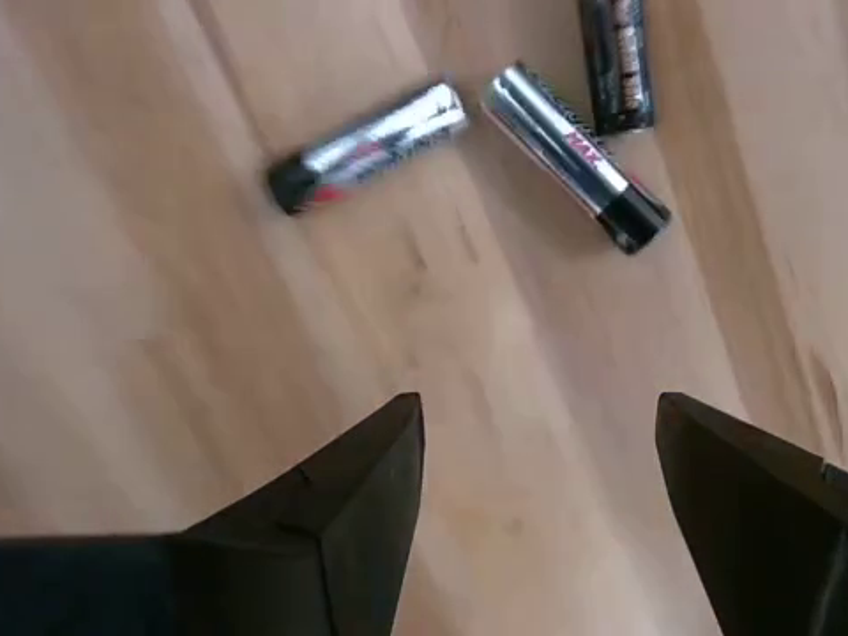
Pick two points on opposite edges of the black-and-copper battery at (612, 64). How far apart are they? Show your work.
Real span: about 1.2 cm
Endpoints: (586, 68), (646, 61)
Apparent span = sqrt((646 - 586)^2 + (68 - 61)^2) = 60 px
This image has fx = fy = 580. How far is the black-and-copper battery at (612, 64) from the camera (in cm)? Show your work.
Distance = focal length * real span / apparent span = 580 * 1.2 / 60 = 11.6 cm
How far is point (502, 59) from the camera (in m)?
0.13
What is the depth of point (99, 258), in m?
0.15
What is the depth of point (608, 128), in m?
0.12
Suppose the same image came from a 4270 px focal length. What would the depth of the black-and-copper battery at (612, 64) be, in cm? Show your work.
Distance = focal length * real span / apparent span = 4270 * 1.2 / 60 = 85.4 cm
